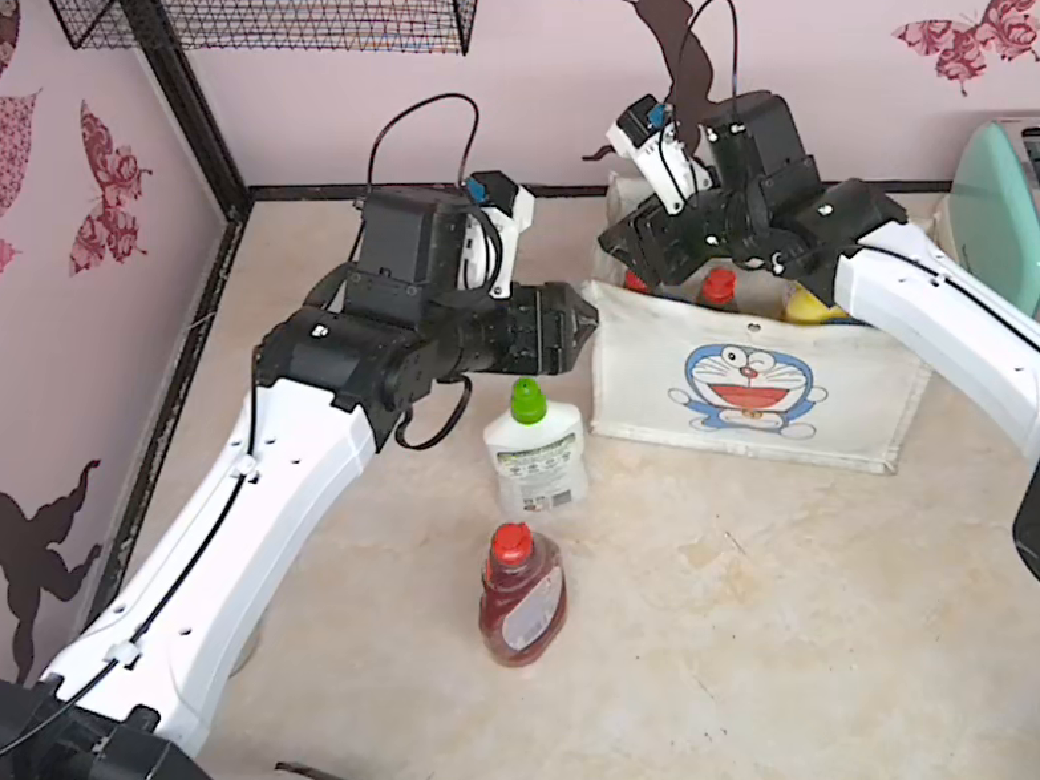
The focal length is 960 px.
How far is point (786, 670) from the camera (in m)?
0.861
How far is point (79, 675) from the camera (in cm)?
41.4
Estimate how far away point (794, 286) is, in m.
0.665
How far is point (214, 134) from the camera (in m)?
1.177
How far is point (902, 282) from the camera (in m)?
0.616
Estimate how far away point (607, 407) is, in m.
0.982
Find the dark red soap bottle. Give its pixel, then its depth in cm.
(522, 597), 77.4 cm
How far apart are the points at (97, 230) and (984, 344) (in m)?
0.874
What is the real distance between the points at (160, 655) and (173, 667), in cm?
0.8
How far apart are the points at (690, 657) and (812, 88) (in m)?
0.683
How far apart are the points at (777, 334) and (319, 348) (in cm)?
40.3
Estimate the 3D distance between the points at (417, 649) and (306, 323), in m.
0.453
